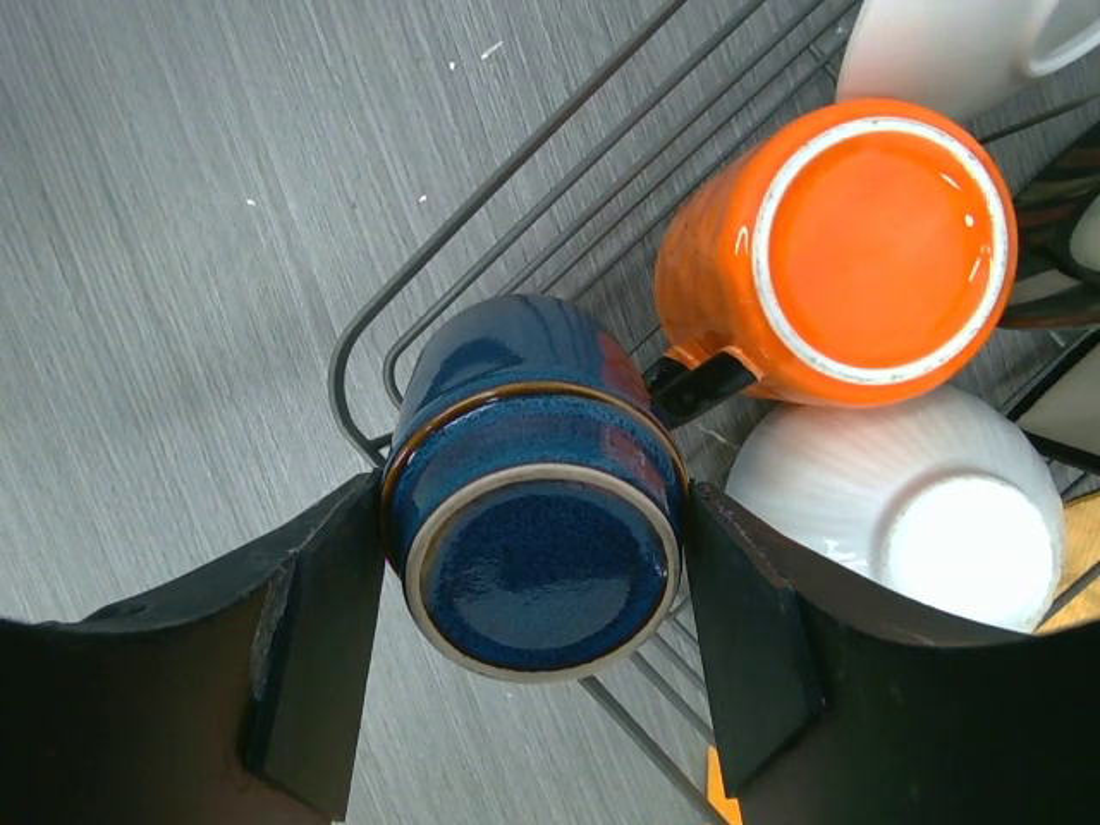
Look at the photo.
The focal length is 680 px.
Q: Is the orange mug less or more of a hazard to an arm working on the left side of the view than to one on the right?
A: Less.
Q: Suppose a sheet of paper hides the photo's right half. Would most of the white bowl at column 913, row 516 be hidden?
A: Yes.
Q: Between the white bowl at column 913, row 516 and the image centre, which has the smaller pixel x-coordinate, the centre or the object?
A: The centre.
Q: Would cropping away the right half of the photo leave the orange mug in it?
A: No.
